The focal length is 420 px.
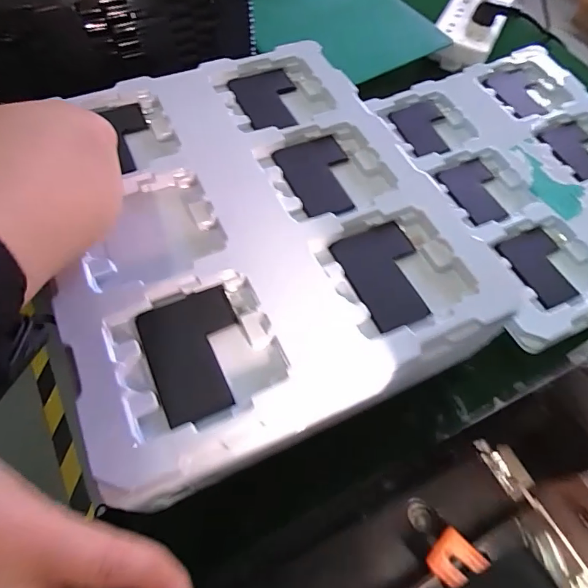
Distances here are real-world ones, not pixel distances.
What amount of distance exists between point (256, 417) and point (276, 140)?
0.727 ft

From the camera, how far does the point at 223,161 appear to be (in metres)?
0.324

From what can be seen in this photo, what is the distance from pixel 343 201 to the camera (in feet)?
1.054

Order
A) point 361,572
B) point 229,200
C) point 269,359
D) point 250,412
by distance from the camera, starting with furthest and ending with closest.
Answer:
point 229,200
point 269,359
point 250,412
point 361,572

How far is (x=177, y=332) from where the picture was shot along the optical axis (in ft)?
0.857

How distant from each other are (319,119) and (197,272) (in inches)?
6.95

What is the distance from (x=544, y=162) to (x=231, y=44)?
349mm

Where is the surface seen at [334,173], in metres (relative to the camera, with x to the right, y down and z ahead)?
(0.033, -0.097, 0.339)

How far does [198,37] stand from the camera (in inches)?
16.20

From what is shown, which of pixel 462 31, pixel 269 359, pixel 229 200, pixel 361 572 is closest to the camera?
pixel 361 572

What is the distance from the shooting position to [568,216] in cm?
41.9

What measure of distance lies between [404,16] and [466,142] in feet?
0.767

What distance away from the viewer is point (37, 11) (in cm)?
35.1

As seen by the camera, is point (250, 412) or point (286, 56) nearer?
point (250, 412)

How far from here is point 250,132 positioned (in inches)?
13.44

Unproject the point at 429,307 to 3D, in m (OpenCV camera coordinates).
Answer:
(0.089, 0.009, 0.277)

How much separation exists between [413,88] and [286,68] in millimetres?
179

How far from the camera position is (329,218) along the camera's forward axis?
0.302 metres

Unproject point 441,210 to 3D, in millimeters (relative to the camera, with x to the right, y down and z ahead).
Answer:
(111, -62, 316)

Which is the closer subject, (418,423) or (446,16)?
(418,423)

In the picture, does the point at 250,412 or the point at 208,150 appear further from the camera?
the point at 208,150

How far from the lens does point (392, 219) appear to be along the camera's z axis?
31.2cm

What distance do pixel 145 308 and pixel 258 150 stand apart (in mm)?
158
